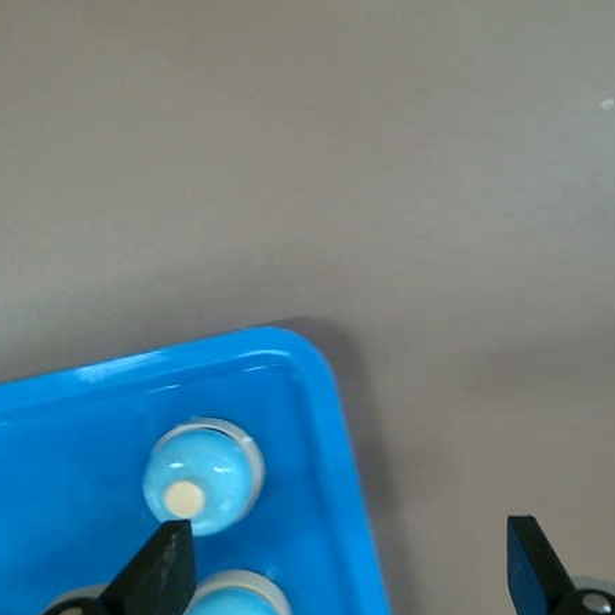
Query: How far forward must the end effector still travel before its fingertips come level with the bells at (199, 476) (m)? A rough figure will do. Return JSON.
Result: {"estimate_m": 0.12}
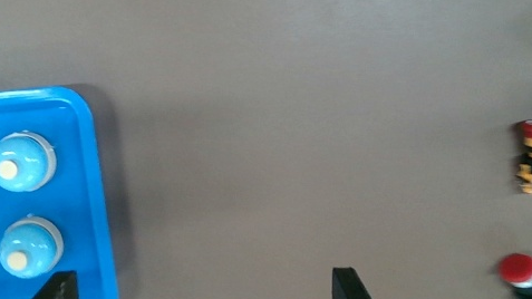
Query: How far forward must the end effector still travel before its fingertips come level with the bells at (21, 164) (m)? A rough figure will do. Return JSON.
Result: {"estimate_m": 0.27}
